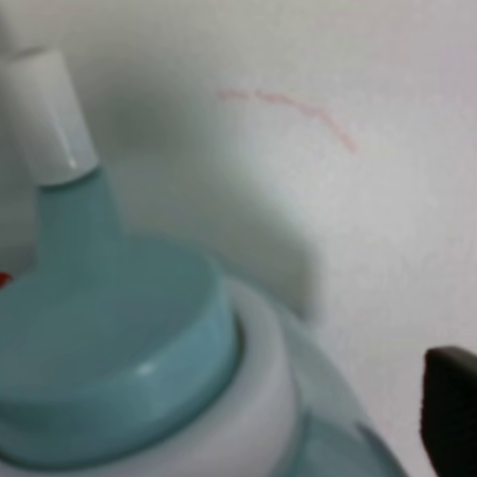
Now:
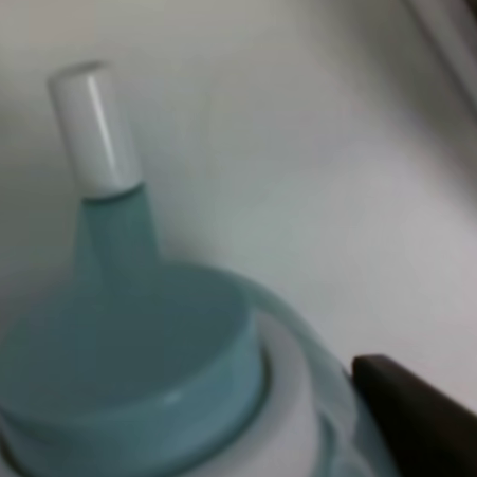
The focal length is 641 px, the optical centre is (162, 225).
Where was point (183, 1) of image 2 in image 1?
out of view
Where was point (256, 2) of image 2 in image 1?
out of view
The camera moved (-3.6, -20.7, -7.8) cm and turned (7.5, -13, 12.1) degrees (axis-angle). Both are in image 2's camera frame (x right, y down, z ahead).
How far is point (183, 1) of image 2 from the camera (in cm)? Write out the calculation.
Same point in image 1: out of view, so can't triangulate
Estimated depth ≈ 12.8 cm
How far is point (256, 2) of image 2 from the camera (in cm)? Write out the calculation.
Same point in image 1: out of view, so can't triangulate
Estimated depth ≈ 12.9 cm
